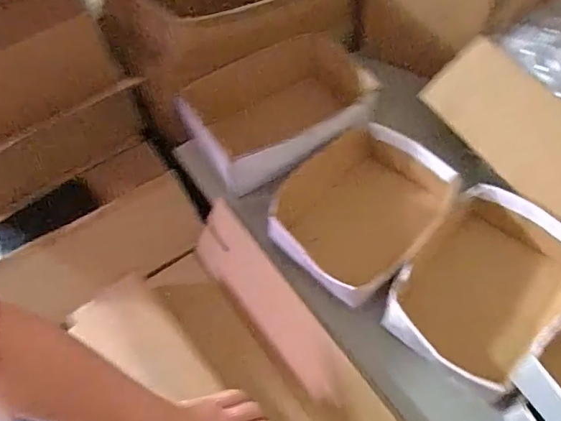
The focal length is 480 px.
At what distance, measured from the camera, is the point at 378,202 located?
2.354ft

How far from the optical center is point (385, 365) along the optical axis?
23.57 inches

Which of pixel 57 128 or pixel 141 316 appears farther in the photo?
pixel 57 128

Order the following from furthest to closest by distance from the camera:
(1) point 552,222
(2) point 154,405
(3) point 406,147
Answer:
(3) point 406,147 > (1) point 552,222 > (2) point 154,405

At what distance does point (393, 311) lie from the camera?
551mm

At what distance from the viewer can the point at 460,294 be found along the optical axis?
621 mm

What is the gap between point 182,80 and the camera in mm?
806

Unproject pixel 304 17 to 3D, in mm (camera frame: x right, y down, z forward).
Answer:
(39, -302, 748)

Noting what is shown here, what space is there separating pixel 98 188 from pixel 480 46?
681 millimetres

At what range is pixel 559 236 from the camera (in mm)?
587

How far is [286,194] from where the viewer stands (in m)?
0.66

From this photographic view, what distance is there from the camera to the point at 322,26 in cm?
77.3

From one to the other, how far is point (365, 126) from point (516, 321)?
1.079 ft

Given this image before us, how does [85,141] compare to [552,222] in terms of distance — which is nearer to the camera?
[552,222]

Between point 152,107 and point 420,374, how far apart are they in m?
0.60

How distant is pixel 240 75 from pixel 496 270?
1.661 feet

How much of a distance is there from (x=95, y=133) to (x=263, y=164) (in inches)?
13.63

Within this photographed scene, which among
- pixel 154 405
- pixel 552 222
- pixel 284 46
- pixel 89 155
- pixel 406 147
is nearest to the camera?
pixel 154 405

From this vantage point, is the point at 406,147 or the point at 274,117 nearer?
the point at 406,147

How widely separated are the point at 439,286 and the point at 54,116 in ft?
2.17

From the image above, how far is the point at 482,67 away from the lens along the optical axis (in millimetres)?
690

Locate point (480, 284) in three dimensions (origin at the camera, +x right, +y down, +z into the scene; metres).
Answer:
(0.263, 0.097, 0.618)

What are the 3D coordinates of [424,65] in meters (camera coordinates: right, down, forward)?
(0.286, -0.286, 0.938)
